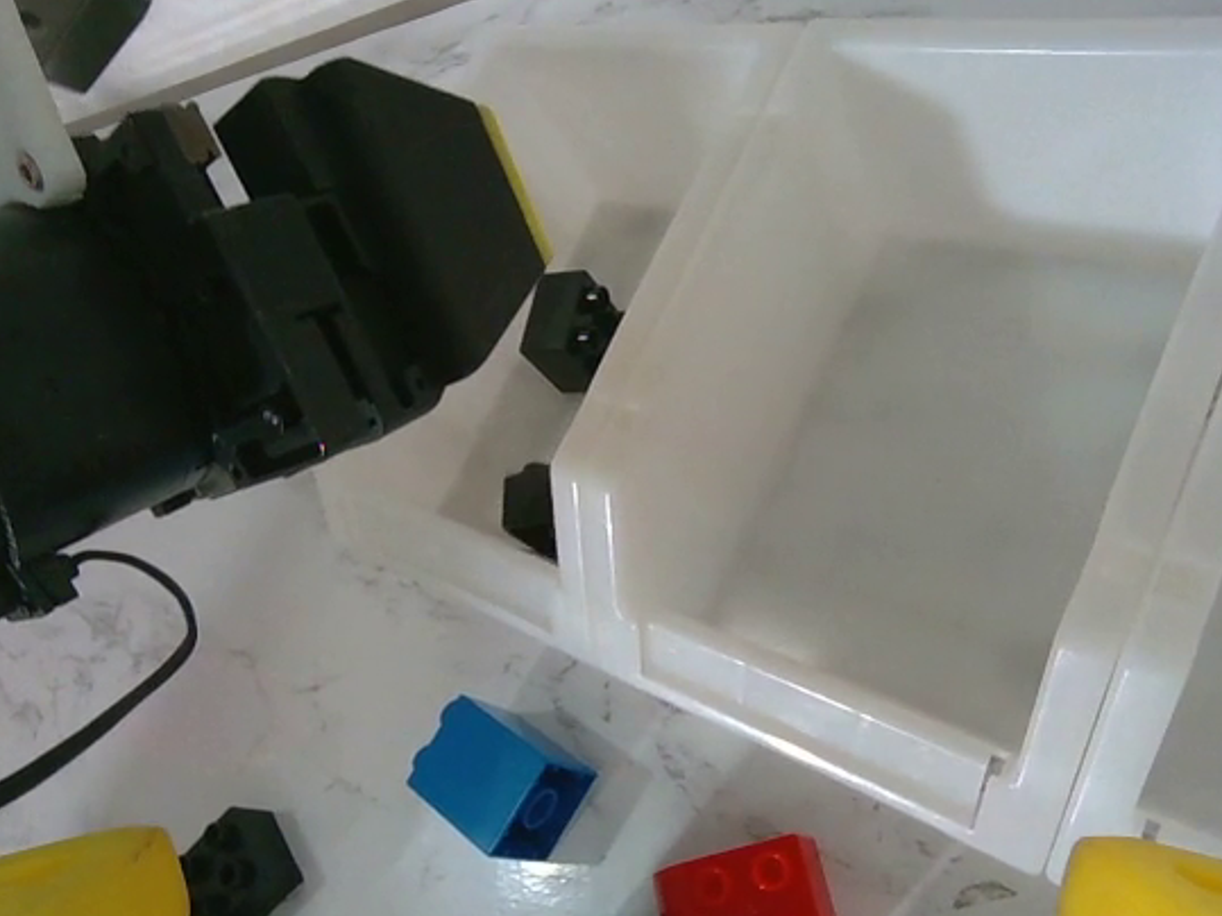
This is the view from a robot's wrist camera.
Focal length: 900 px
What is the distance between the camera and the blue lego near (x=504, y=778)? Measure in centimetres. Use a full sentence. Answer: The camera sees the blue lego near (x=504, y=778) at a depth of 25.2 centimetres.
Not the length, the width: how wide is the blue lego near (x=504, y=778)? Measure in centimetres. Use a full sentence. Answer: The width across the blue lego near (x=504, y=778) works out to 4.8 centimetres.
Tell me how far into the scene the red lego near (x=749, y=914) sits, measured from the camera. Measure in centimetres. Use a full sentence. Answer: From the lens, the red lego near (x=749, y=914) is about 22.0 centimetres away.
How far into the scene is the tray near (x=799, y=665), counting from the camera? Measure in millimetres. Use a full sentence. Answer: Relative to the camera, the tray near (x=799, y=665) sits at a depth of 216 millimetres.
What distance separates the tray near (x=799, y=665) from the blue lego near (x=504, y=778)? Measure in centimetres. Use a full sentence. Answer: The 3D distance between the tray near (x=799, y=665) and the blue lego near (x=504, y=778) comes to 9.2 centimetres.
